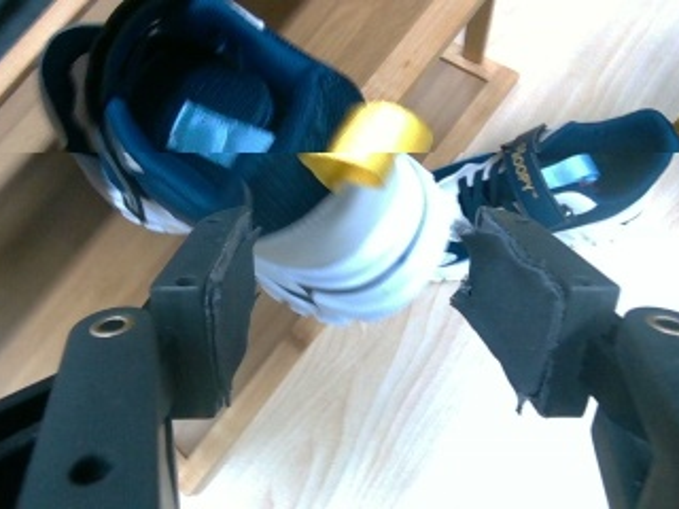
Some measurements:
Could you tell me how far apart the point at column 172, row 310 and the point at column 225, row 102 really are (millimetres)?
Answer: About 114 mm.
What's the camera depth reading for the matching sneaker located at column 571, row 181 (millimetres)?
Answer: 336 mm or so.
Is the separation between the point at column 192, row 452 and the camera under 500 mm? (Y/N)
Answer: Y.
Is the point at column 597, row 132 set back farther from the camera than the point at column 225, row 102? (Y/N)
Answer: Y.
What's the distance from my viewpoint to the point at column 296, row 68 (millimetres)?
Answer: 164 mm, roughly.
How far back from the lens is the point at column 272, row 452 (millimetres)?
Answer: It's about 375 mm away.
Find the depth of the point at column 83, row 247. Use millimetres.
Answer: Estimated at 238 mm.
